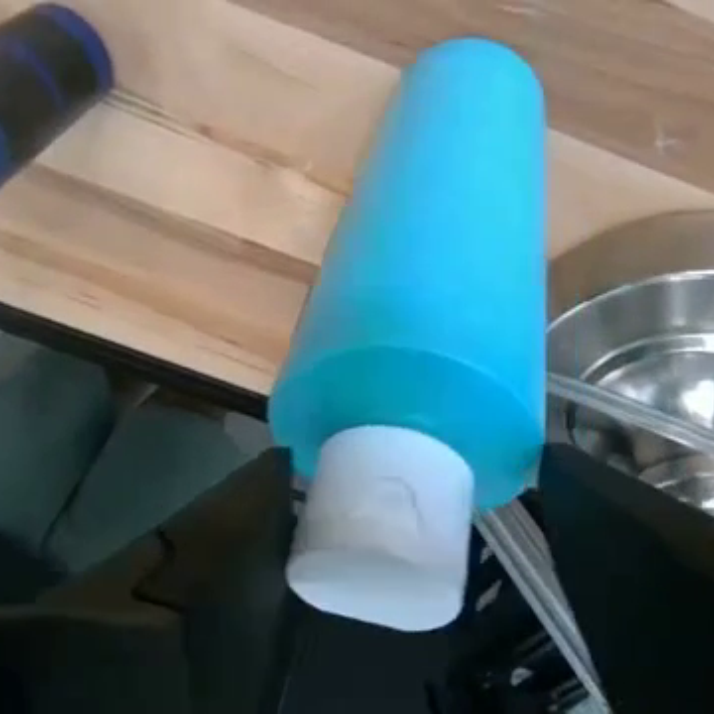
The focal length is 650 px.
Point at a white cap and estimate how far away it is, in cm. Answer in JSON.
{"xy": [377, 568], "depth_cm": 8.6}
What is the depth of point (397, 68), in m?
0.20
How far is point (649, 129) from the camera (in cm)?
19.8
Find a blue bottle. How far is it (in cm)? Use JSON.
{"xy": [407, 403], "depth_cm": 9.7}
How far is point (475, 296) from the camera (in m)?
0.11
